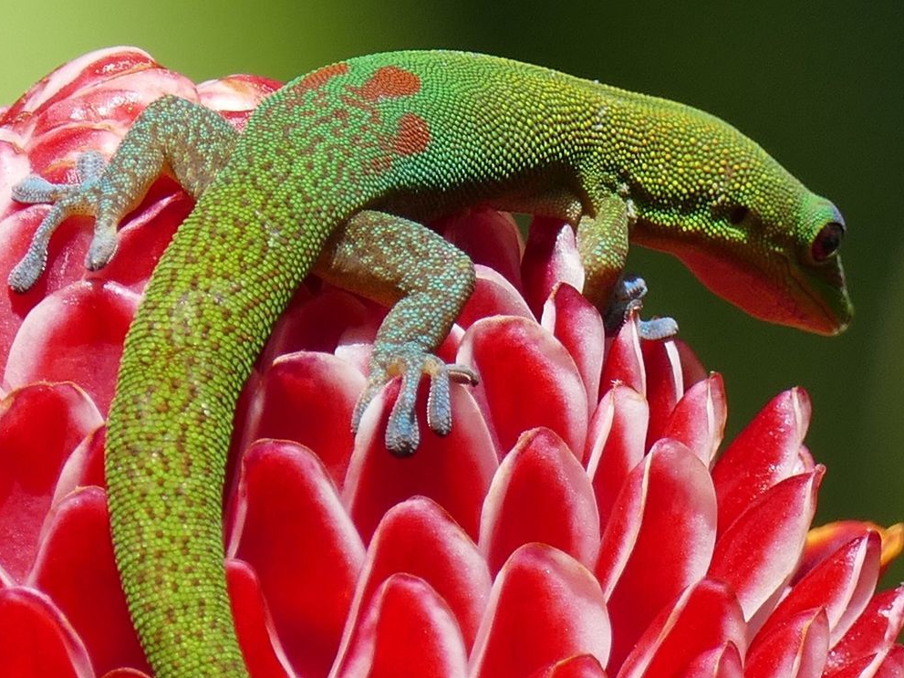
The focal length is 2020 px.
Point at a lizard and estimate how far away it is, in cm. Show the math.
Position in the image: (376, 245)
Endpoints: (108, 420), (709, 116)
Size in the image = sqrt((709 - 108)^2 + (420 - 116)^2) = 674 px
Actual size: about 5.0 cm
Distance = focal length * actual size / size in the image = 2020 * 5.0 / 674 = 15.0 cm
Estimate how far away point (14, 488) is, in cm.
11.6
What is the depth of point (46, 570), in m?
0.113
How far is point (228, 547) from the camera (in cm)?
12.0
